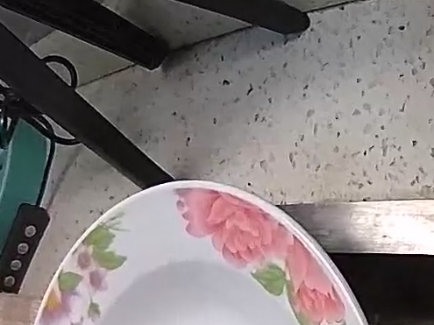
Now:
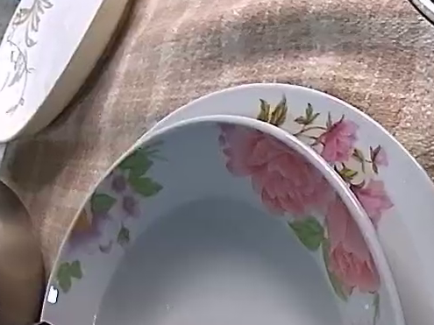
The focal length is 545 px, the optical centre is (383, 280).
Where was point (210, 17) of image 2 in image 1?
out of view
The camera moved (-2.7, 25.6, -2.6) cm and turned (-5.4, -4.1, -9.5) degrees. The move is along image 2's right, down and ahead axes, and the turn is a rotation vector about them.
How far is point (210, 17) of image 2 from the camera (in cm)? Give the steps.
Same point in image 1: out of view, so can't triangulate
Depth by eye ≈ 21.8 cm
